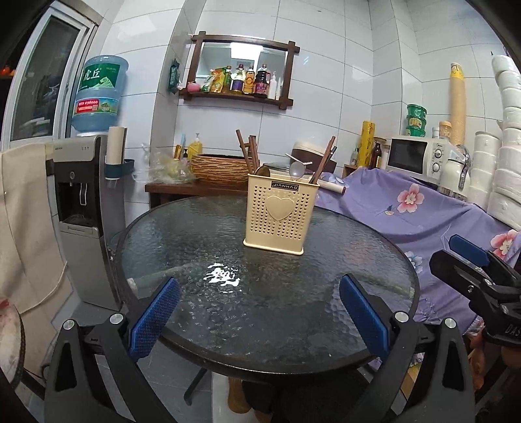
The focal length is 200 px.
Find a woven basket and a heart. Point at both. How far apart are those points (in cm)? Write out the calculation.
Woven basket: pixel (212, 168), depth ≈ 93.5 cm
Heart: pixel (279, 209), depth ≈ 39.7 cm
Offset in the image plane ≈ 35.5 cm
Depth offset = 93.5 − 39.7 = 53.8 cm
Straight-line distance = √(offset in the image plane² + depth offset²) = √(35.5² + 53.8²) = 64.5 cm
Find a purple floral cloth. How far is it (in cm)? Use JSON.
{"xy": [415, 216], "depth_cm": 70.6}
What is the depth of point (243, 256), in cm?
39.9
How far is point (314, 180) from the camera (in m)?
0.412
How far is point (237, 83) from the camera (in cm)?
107.6
